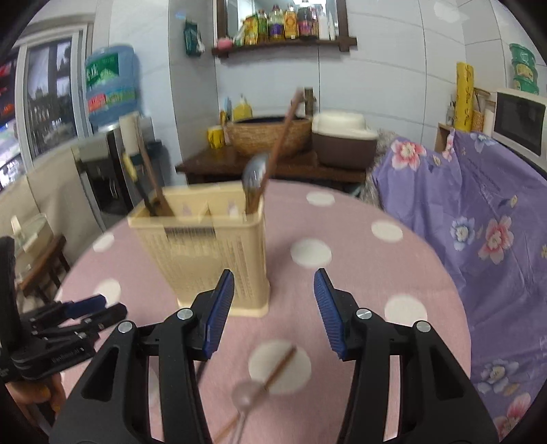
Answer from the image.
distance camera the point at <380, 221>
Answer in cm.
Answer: about 42.5 cm
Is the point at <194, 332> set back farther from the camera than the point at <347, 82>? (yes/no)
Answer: no
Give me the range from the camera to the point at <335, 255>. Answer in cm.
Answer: about 34.9 cm
